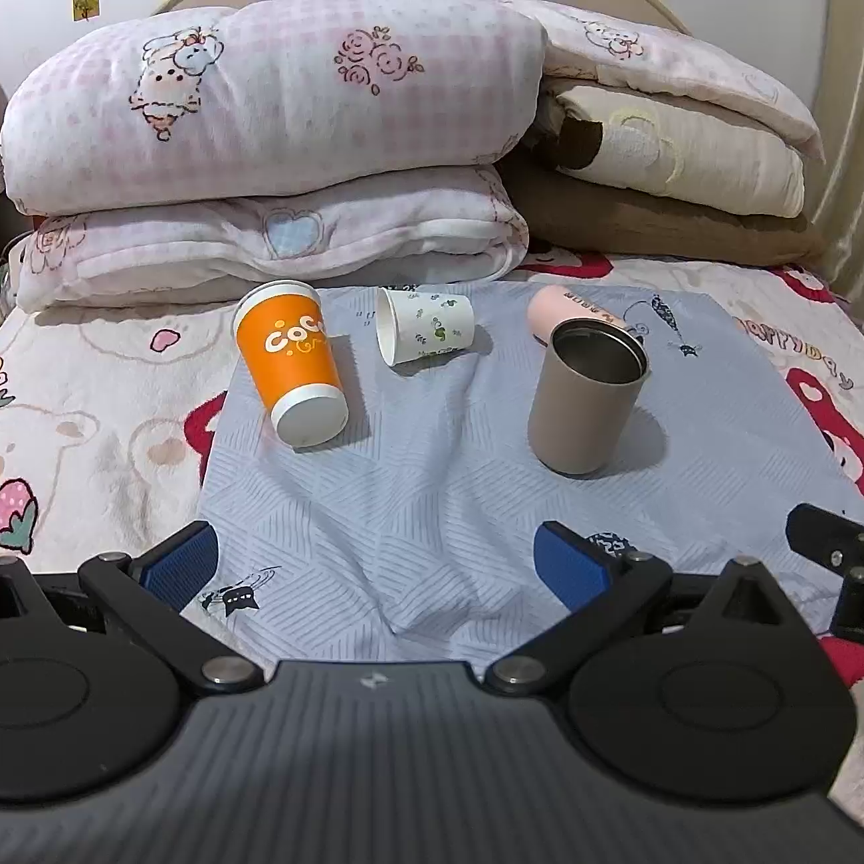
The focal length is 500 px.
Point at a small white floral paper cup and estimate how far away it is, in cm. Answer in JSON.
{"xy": [423, 325], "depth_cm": 43.5}
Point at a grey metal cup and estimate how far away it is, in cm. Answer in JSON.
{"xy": [587, 395], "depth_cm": 31.3}
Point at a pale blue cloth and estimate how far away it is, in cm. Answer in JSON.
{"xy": [403, 531], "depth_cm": 33.7}
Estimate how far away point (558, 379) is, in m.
0.323
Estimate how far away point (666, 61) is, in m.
0.473
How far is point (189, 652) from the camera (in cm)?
6.3
